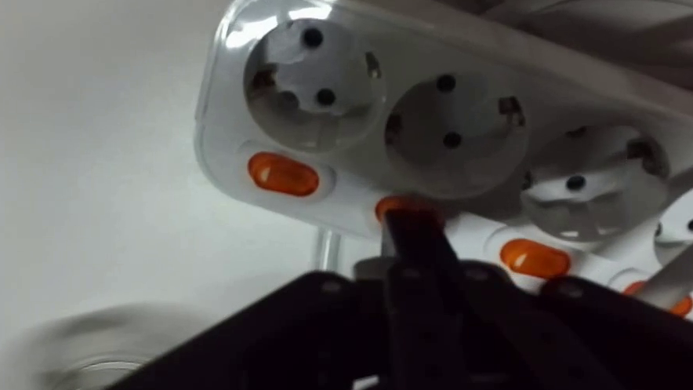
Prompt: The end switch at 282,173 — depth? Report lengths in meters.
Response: Depth: 0.174 meters.

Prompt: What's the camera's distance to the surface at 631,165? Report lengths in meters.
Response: Around 0.172 meters.

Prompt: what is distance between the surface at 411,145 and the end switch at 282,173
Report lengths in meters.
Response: About 0.040 meters.

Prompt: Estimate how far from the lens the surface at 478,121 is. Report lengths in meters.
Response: About 0.171 meters from the camera.

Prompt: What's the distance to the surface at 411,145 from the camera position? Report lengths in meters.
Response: It's roughly 0.176 meters from the lens.

